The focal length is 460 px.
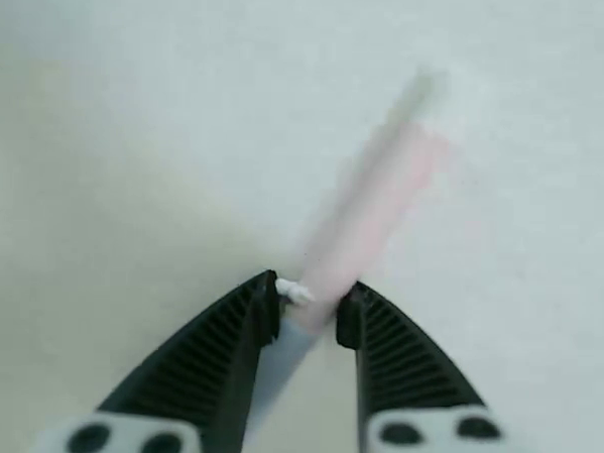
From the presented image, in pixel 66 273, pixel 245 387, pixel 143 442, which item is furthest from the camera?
pixel 66 273

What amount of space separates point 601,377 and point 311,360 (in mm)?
92

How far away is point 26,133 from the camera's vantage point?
13.5 centimetres

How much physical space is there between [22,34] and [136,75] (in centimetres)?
3.4

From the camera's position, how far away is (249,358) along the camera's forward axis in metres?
0.11

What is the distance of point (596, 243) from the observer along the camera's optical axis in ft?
0.44

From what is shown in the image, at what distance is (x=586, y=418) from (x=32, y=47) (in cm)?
20.5

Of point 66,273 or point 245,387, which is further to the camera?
point 66,273

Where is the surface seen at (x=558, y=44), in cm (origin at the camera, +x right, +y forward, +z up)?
(6.5, 11.7, 4.6)

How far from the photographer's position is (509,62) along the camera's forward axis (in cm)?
11.8

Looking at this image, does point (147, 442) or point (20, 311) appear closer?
point (147, 442)

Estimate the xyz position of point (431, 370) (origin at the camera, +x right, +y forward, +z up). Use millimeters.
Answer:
(26, 94, -29)

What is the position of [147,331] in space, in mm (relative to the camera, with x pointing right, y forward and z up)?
(-51, 154, -35)

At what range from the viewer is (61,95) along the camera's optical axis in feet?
0.43

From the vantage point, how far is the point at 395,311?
114 millimetres

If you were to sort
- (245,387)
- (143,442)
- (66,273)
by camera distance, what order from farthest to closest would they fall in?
(66,273)
(245,387)
(143,442)

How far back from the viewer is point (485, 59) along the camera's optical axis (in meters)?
0.12

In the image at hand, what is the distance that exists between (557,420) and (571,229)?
2.63 inches

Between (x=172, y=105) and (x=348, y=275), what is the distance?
2.85 inches

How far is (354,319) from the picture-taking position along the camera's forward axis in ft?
0.40

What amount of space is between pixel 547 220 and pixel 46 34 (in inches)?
5.94

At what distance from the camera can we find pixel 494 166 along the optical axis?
0.418 feet
